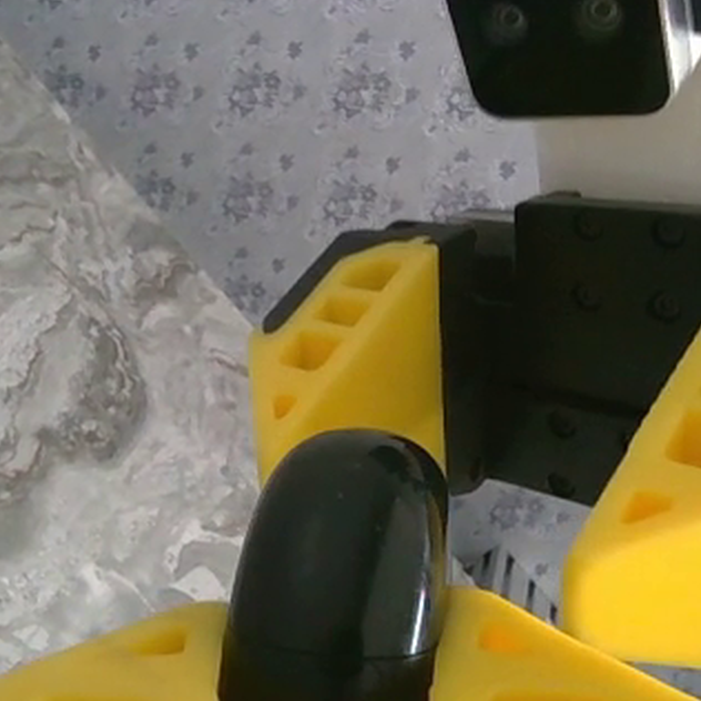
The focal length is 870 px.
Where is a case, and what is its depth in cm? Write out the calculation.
Pixel: (331, 546)
Edge pixels: (224, 636), (436, 653)
Apparent size = sqrt((436 - 224)^2 + (653 - 636)^2) = 213 px
Actual size: about 1.9 cm
Distance from the camera = focal length * actual size / apparent size = 870 * 1.9 / 213 = 7.8 cm
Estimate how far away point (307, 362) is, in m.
0.167
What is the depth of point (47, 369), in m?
0.483
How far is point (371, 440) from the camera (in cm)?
9.2
